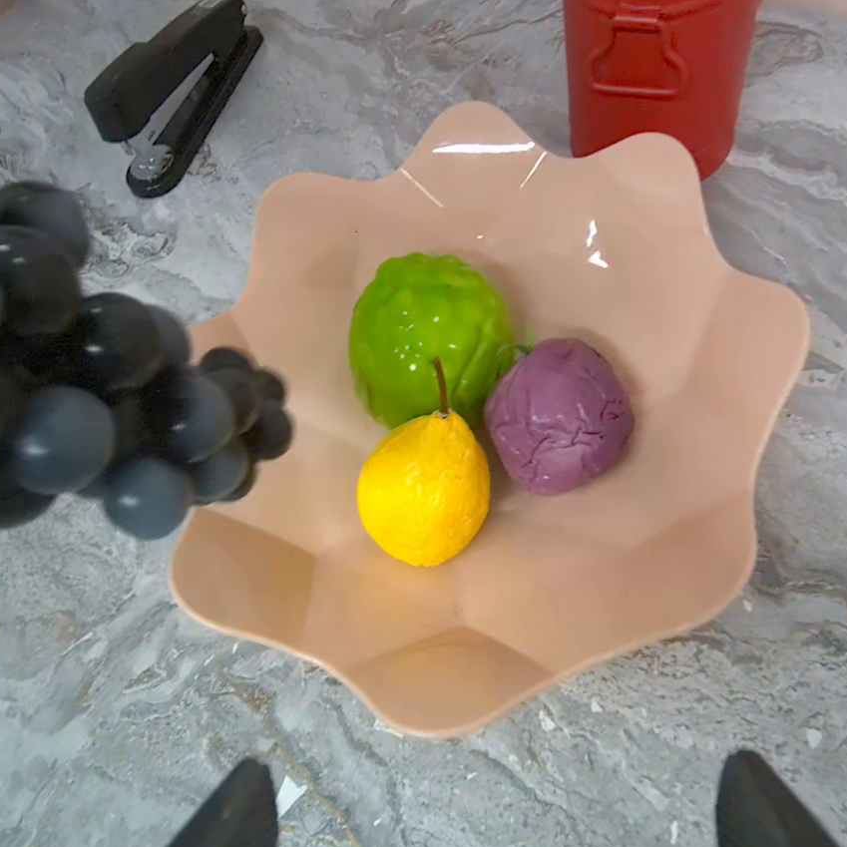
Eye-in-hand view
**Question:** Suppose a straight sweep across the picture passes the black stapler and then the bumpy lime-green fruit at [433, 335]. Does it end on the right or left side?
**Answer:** right

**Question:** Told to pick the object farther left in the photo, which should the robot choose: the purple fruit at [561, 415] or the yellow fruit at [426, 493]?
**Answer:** the yellow fruit

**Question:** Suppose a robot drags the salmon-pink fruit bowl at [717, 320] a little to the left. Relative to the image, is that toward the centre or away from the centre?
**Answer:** toward the centre

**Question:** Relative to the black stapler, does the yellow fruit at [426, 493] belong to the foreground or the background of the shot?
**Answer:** the foreground

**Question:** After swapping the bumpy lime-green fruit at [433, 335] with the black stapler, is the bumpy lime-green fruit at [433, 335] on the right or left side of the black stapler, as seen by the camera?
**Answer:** left

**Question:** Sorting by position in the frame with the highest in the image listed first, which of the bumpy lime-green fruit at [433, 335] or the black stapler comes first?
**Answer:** the black stapler

